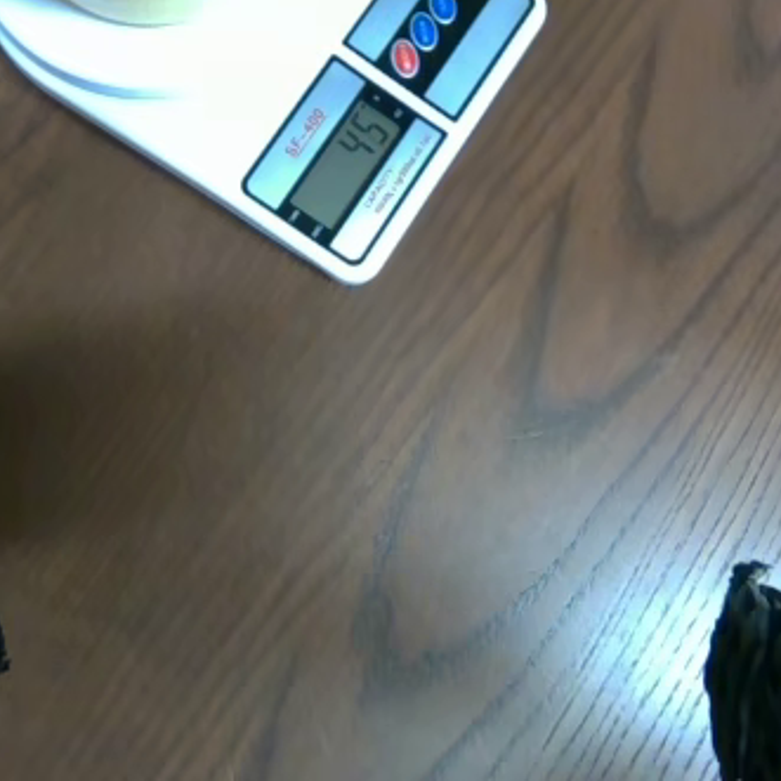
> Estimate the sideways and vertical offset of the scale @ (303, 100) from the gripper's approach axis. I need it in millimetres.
Left 22 millimetres, up 31 millimetres.
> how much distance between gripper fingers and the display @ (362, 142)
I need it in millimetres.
239 millimetres.
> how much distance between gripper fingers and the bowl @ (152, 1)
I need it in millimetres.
229 millimetres.
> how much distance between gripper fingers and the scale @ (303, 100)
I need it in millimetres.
247 millimetres.
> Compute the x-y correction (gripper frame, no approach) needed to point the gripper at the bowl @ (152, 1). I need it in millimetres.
Left 69 millimetres, up 67 millimetres.
